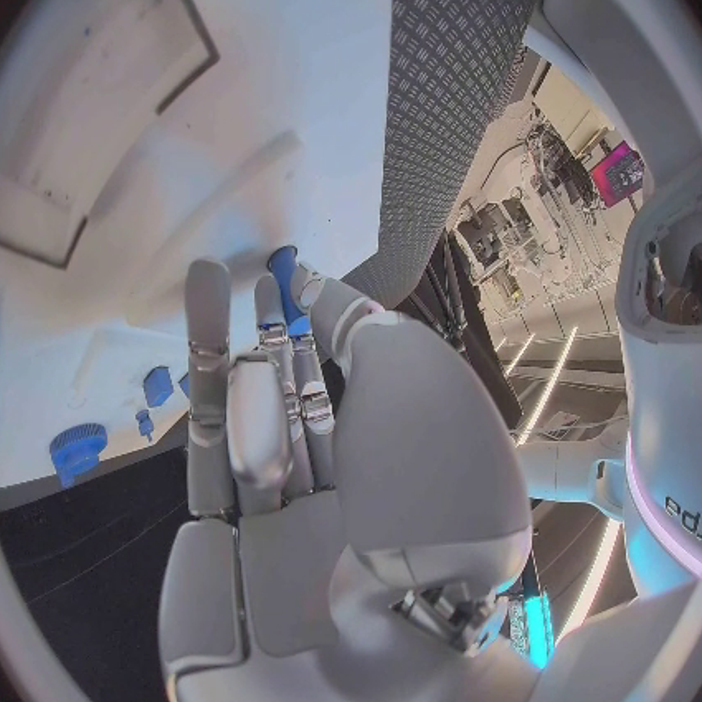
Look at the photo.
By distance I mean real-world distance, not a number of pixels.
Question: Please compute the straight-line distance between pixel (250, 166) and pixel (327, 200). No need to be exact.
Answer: 6 centimeters

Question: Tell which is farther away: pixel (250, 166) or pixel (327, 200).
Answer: Pixel (327, 200)

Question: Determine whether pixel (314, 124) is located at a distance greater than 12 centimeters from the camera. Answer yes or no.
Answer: No

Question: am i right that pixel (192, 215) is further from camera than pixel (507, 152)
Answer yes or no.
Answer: No

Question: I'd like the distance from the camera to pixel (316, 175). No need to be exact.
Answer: 10 centimeters

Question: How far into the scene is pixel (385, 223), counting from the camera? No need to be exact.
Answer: 20 centimeters

